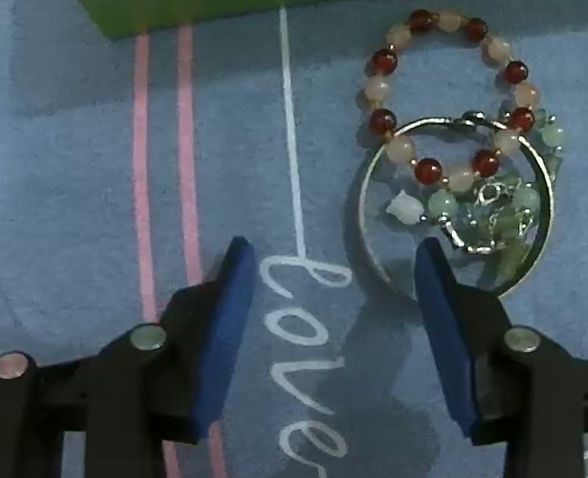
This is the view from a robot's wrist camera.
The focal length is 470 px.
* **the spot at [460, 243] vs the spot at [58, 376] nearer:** the spot at [58, 376]
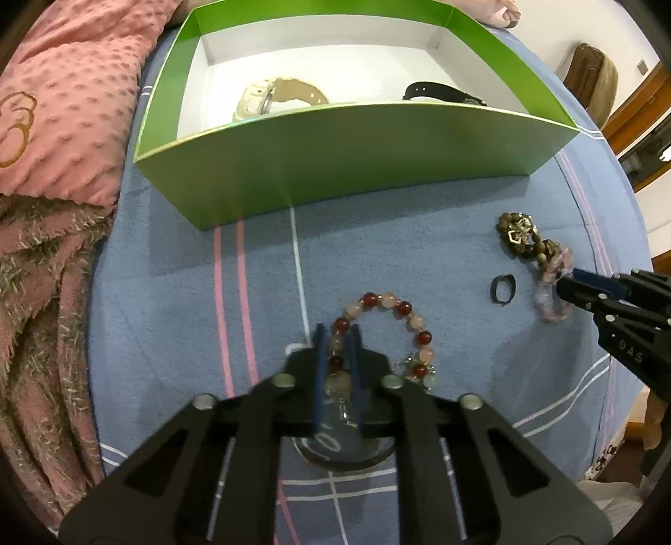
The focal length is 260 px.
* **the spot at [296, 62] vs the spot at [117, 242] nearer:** the spot at [117, 242]
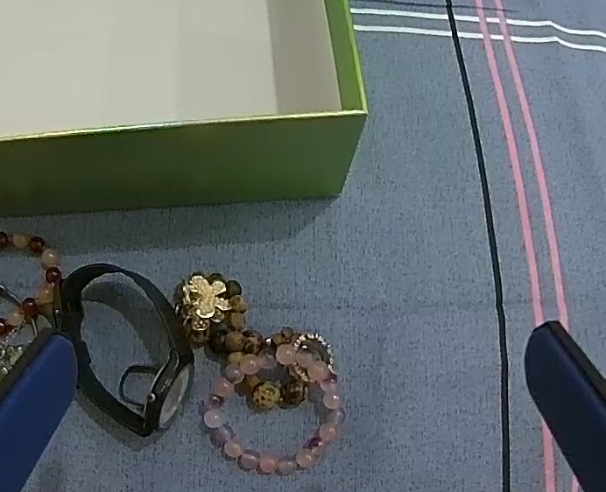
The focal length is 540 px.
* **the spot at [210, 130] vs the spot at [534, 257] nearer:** the spot at [210, 130]
